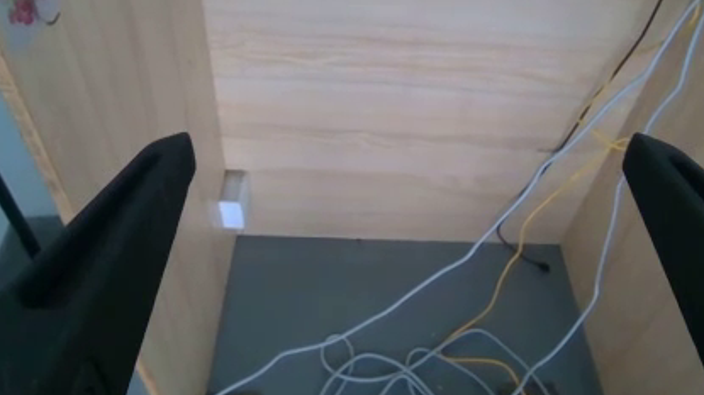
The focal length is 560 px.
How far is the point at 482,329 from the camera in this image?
1158mm

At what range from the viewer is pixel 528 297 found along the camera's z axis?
1.213 meters

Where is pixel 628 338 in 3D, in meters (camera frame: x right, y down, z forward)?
(0.492, 0.254, 1.032)

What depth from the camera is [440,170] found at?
3.702 ft

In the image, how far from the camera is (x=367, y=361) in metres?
1.105

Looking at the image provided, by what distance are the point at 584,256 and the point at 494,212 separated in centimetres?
20.1

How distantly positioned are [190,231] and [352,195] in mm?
396

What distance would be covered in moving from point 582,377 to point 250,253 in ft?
2.314

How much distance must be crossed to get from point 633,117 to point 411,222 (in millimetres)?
482

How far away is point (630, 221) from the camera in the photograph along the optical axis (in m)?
1.033

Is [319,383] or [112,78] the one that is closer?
[112,78]

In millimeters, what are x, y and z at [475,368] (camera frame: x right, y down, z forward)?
(236, 332, 1115)

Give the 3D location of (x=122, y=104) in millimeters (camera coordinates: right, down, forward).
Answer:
(-209, -83, 536)

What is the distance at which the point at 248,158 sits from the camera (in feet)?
3.558

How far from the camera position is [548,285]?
1.235 m

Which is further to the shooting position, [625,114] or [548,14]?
[625,114]

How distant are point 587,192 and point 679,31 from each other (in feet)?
1.266

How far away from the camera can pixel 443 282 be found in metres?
1.216

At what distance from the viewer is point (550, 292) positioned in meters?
1.224

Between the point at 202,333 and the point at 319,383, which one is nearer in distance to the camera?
the point at 202,333

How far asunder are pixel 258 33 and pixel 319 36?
0.306 feet

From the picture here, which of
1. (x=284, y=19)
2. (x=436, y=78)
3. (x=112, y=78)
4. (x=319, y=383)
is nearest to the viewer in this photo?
(x=112, y=78)

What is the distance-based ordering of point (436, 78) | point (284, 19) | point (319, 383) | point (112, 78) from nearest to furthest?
point (112, 78)
point (284, 19)
point (436, 78)
point (319, 383)
